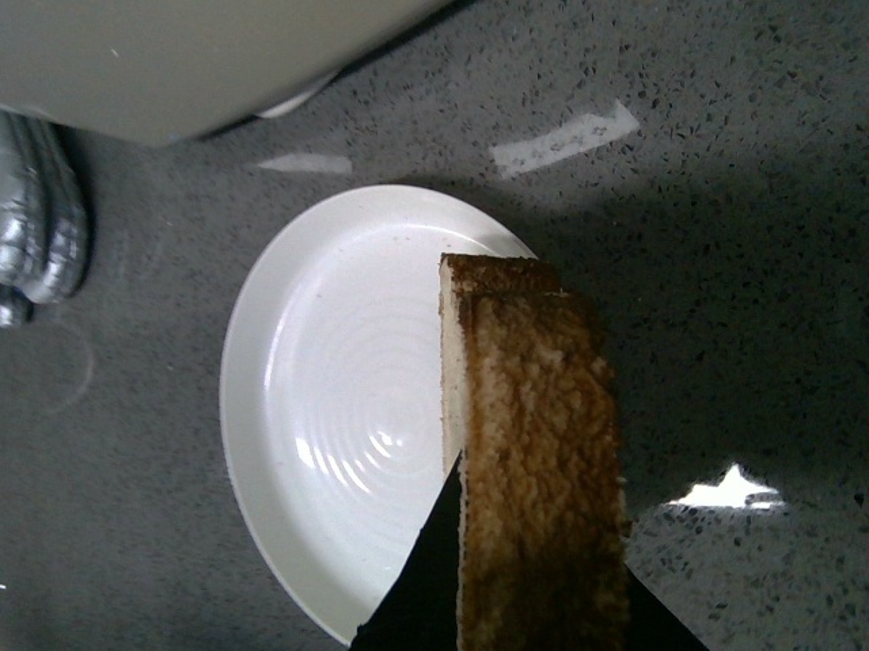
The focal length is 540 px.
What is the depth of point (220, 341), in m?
0.289
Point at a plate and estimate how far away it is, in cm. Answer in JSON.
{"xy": [330, 372], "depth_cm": 23.9}
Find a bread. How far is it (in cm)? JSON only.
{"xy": [541, 556], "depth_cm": 5.8}
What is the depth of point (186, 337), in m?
0.306
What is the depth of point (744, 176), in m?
0.152
